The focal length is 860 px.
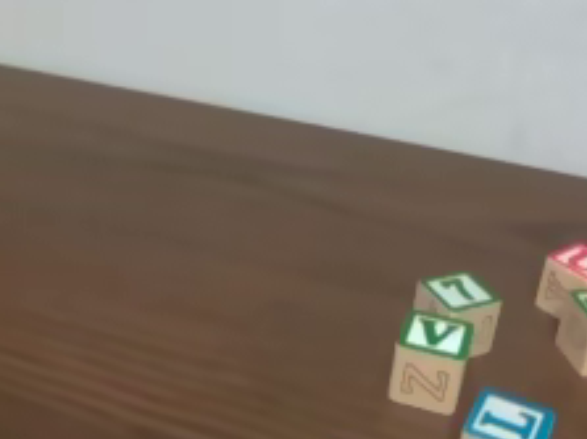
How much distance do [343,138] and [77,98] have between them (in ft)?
0.676

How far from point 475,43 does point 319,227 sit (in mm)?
184

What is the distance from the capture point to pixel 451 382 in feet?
1.178

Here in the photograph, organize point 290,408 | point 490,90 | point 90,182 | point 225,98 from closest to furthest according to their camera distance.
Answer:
point 290,408 < point 90,182 < point 490,90 < point 225,98

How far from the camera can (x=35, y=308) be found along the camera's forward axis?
0.419 metres

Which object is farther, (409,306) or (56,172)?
(56,172)

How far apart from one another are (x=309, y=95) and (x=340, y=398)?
1.051 feet

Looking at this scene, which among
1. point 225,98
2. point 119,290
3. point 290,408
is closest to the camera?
point 290,408

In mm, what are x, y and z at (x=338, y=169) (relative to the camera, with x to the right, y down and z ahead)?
(31, -33, 581)

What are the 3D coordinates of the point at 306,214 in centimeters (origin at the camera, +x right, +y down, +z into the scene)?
(0.9, -0.3, 52.4)

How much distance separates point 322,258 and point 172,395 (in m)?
0.140

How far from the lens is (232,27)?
25.25 inches

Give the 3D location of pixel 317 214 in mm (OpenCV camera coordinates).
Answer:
(15, -3, 525)

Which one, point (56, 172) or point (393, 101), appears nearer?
point (56, 172)

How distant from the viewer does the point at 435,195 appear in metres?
0.559

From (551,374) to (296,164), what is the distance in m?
0.249

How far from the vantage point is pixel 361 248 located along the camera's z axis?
19.39 inches

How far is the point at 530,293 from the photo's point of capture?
46.0 centimetres

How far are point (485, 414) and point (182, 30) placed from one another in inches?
16.77

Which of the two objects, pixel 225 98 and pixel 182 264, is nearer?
pixel 182 264

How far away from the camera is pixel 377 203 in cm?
54.1

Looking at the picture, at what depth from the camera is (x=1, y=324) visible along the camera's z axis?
0.406 m

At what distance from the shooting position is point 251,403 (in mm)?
367
